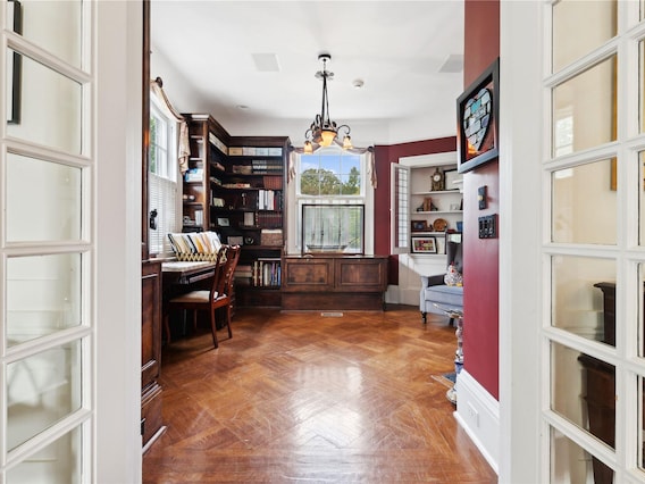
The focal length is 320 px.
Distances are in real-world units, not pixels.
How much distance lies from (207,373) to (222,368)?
0.13 metres

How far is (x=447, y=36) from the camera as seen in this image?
3.19 meters

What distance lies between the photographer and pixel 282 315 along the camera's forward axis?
479 centimetres

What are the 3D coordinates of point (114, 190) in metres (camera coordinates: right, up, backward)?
(-0.67, 0.17, -1.03)

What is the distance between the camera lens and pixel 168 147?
13.2 ft

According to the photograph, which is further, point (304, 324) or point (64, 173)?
point (304, 324)

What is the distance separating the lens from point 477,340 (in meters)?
1.81

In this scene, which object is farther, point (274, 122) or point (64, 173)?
point (274, 122)

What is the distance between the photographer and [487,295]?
1699 millimetres

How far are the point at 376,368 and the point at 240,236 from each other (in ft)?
10.9

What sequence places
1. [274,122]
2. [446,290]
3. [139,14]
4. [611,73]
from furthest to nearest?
[274,122] → [446,290] → [139,14] → [611,73]

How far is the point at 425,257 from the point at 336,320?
198 centimetres

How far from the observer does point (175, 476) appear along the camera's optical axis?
1.51m

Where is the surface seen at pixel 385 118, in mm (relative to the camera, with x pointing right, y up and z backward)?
(1073, 2094, -5436)

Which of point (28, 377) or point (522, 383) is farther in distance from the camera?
point (522, 383)

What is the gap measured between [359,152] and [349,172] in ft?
1.23

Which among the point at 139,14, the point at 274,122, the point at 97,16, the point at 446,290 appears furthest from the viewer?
the point at 274,122

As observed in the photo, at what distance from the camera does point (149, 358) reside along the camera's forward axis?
6.10 feet

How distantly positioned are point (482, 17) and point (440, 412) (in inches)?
93.1

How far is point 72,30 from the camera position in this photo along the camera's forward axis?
0.95 metres

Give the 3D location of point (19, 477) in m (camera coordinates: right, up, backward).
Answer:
(-0.78, -0.61, -0.83)

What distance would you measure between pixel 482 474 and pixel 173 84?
15.1 feet

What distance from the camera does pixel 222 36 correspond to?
320cm
